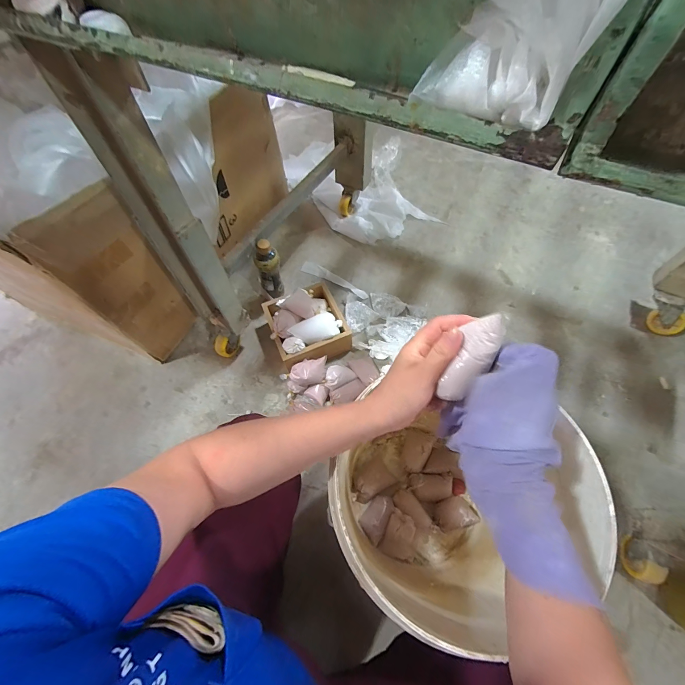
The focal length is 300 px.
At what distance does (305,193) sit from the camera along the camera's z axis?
817mm

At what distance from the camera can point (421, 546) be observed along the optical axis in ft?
1.997

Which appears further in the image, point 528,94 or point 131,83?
point 131,83

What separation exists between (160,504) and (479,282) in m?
0.929

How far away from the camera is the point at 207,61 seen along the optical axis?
222mm

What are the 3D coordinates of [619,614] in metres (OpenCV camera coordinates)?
(0.507, 0.499, 0.554)

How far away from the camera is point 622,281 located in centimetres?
88.5

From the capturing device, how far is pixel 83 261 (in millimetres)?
540

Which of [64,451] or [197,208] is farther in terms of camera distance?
[64,451]

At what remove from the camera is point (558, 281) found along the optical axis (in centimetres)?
90.5

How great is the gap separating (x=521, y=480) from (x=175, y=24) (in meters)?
0.497

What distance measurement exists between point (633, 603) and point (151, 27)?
108.0 centimetres

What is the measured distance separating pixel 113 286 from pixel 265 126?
2.016 feet

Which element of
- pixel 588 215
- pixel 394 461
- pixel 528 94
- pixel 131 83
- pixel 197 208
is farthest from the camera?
pixel 588 215

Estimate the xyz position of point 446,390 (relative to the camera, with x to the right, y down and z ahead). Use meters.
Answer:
(0.100, 0.046, 0.291)

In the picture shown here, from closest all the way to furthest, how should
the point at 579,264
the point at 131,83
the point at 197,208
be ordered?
the point at 131,83
the point at 197,208
the point at 579,264

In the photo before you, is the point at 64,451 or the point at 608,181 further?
the point at 64,451

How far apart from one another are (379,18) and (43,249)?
0.568 m

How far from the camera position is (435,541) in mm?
610

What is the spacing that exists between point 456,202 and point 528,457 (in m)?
1.070

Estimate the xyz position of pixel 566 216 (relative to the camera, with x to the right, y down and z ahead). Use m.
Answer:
(0.780, -0.439, 1.052)

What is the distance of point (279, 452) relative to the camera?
0.308 metres

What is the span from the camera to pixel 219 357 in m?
0.810
